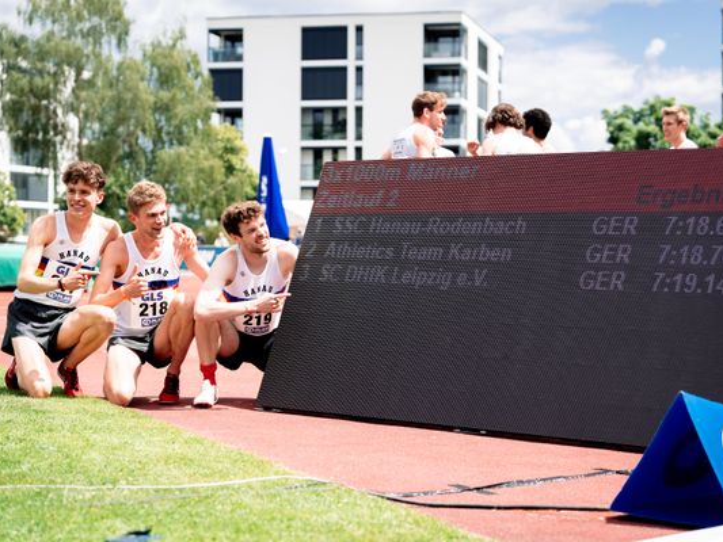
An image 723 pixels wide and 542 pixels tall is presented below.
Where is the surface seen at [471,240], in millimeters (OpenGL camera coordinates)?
(700, 194, -7585)

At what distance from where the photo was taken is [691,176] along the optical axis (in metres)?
6.80

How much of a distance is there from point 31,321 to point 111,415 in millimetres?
1416

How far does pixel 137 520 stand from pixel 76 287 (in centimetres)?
382

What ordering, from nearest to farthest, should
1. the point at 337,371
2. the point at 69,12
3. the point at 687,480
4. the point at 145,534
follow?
the point at 145,534 < the point at 687,480 < the point at 337,371 < the point at 69,12

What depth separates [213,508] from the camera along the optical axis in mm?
4617

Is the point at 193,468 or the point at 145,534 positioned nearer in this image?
the point at 145,534

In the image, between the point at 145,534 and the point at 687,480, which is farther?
the point at 687,480

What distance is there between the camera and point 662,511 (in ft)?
16.1

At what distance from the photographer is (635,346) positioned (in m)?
6.70

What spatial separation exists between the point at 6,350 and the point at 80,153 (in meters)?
40.7

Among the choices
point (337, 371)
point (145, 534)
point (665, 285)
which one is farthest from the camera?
point (337, 371)

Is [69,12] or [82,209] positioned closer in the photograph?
[82,209]

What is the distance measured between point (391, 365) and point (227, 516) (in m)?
3.26

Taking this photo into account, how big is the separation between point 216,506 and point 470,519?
40.2 inches

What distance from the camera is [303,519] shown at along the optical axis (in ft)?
14.7

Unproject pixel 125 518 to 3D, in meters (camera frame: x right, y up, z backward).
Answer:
(-0.88, -0.92, -4.45)

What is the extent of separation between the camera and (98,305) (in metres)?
8.09

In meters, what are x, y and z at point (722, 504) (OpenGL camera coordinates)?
(1.40, -0.91, -4.62)

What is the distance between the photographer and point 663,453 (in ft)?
15.9

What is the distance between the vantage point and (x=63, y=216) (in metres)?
8.37

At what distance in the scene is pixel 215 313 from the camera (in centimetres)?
799

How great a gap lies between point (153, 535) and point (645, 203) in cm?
399
